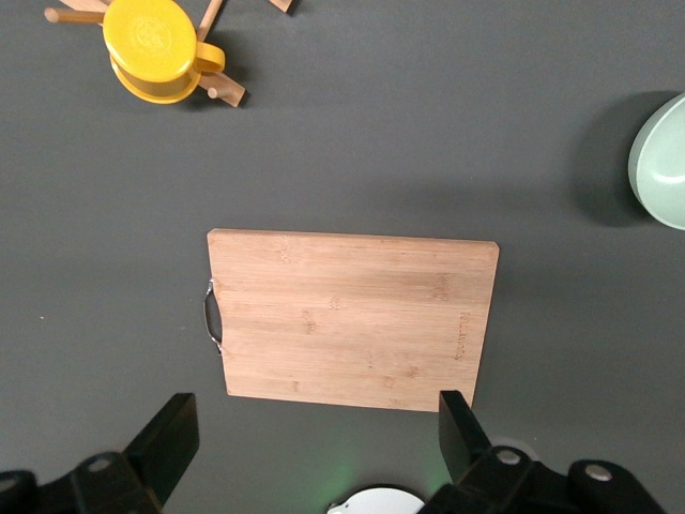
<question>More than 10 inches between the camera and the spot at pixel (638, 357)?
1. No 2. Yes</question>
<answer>2. Yes</answer>
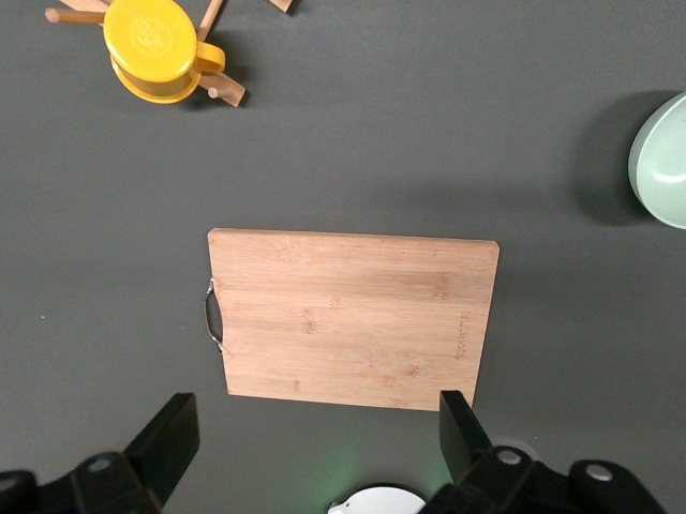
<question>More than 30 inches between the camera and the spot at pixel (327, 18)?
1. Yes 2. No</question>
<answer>2. No</answer>
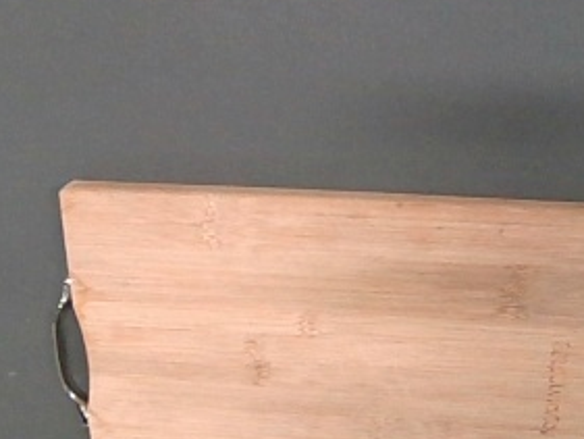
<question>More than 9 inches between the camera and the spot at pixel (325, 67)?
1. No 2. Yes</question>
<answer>2. Yes</answer>
